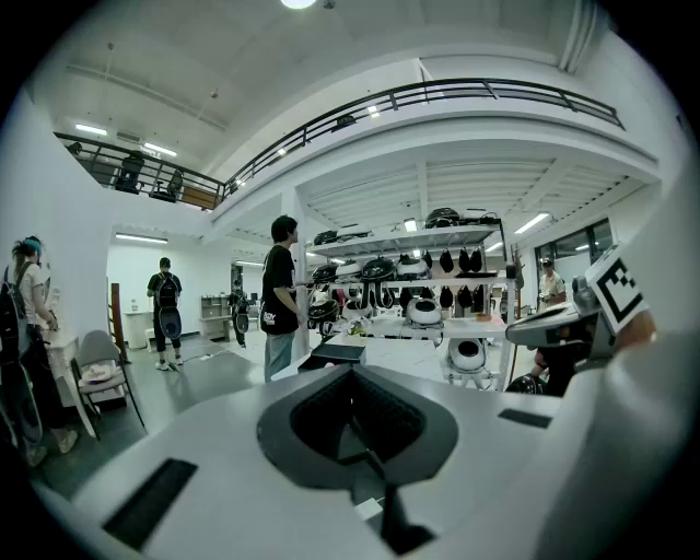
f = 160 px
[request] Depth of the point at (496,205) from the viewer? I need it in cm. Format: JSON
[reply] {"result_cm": 238.1}
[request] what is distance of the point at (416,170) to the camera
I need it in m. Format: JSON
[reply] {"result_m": 1.876}
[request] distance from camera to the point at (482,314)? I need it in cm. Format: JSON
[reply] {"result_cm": 147.5}
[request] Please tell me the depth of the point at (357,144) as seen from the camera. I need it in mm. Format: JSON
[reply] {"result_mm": 1480}
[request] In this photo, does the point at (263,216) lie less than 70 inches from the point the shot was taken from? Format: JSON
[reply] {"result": false}
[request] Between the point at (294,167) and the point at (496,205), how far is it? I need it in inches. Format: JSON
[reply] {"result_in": 139.6}
